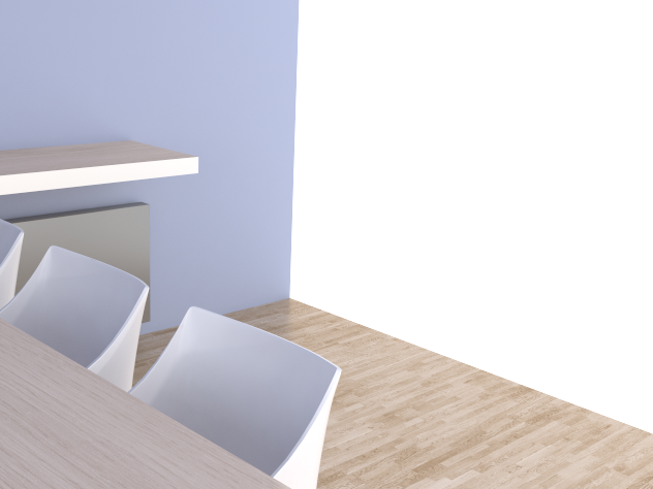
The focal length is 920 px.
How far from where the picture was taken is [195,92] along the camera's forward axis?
12.7 feet

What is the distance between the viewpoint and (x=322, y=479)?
111 inches

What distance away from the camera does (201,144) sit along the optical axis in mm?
3964

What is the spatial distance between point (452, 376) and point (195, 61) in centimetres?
168

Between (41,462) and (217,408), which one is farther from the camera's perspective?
(217,408)

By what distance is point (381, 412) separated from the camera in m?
3.28

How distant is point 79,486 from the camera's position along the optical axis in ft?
4.35

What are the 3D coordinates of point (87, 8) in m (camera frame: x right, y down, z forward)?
(-0.90, -0.89, 3.46)

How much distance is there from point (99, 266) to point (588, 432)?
1.84m

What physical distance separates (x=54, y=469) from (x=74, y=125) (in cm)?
237

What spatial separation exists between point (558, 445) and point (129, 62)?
2168mm

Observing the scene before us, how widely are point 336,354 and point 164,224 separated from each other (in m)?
0.91

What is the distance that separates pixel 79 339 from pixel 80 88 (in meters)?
1.54

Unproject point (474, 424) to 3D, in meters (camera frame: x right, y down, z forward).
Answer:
(0.52, 0.63, 3.21)

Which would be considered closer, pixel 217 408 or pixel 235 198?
pixel 217 408

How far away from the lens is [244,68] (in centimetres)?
403

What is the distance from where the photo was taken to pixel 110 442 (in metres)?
1.46

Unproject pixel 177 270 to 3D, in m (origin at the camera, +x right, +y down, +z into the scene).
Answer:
(-0.65, 0.11, 4.02)

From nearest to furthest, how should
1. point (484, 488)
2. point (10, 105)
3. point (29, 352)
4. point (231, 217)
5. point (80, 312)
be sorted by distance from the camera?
point (29, 352), point (80, 312), point (484, 488), point (10, 105), point (231, 217)

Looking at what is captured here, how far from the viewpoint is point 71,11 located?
3.42 meters

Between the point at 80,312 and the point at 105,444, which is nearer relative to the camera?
the point at 105,444

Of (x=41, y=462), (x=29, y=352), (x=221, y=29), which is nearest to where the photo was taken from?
(x=41, y=462)

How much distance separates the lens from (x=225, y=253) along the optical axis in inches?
165
